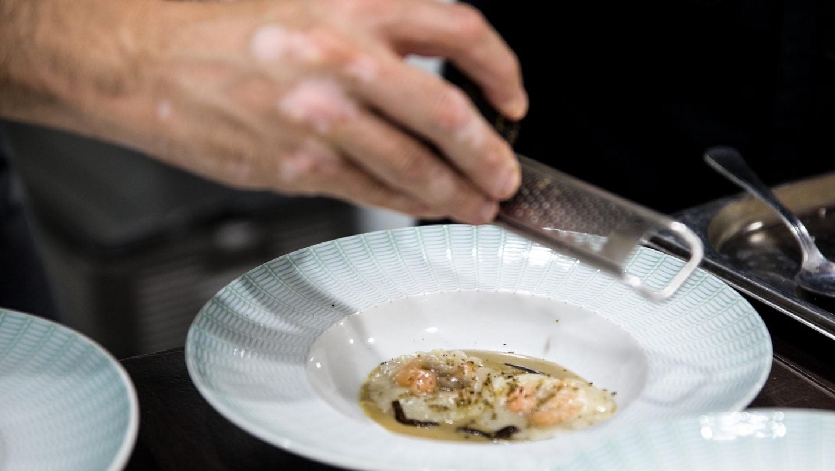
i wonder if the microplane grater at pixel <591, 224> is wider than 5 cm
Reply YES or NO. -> NO
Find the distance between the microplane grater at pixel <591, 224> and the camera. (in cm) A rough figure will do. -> 53 cm
